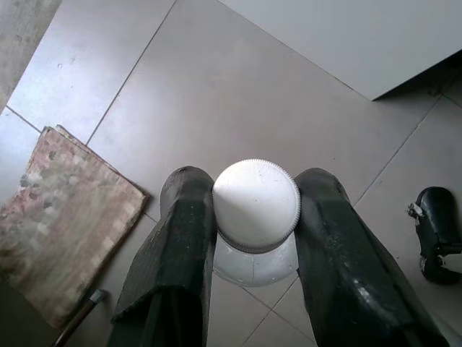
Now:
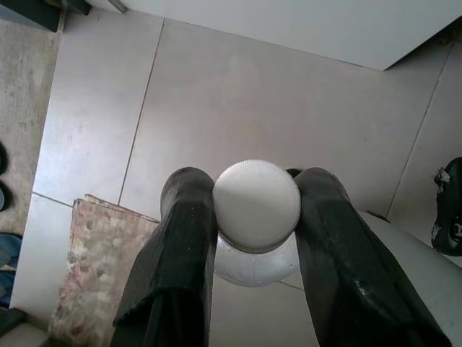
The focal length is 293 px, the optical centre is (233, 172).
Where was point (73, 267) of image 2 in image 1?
[23, 191]
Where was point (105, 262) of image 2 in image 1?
[55, 196]
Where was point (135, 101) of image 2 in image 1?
[134, 51]
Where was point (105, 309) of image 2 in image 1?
[41, 241]
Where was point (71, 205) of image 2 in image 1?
[40, 131]
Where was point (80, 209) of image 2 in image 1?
[48, 137]
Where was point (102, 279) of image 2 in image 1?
[47, 211]
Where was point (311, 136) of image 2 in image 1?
[286, 139]
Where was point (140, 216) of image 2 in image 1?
[103, 162]
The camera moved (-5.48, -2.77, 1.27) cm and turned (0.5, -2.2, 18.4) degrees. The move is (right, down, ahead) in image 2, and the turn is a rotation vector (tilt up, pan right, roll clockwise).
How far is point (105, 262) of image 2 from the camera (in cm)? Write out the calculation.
Same point in image 1: (55, 196)
Lens distortion: small
Corrected for the turn = (55, 196) rotated by (-0.5, 2.2, -18.4) degrees = (86, 250)
Shift in x = 86 − 105 = -19 px
Pixels from centre = 86 − 233 = -147 px
Depth = (focal length × move right − pixels from centre × move ahead) / shift = (293 × (-5.48) − (-147) × 1.27) / (-19) = (-1605.64 − (-186.69)) / (-19) = -1418.95 / (-19) = 74.7 cm
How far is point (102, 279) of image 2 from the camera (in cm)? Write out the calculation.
Same point in image 1: (47, 211)
Lens distortion: small
Corrected for the turn = (47, 211) rotated by (-0.5, 2.2, -18.4) degrees = (83, 267)
Shift in x = 83 − 102 = -19 px
Pixels from centre = 83 − 233 = -150 px
Depth = (focal length × move right − pixels from centre × move ahead) / shift = (293 × (-5.48) − (-150) × 1.27) / (-19) = (-1605.64 − (-190.5)) / (-19) = -1415.14 / (-19) = 74.5 cm
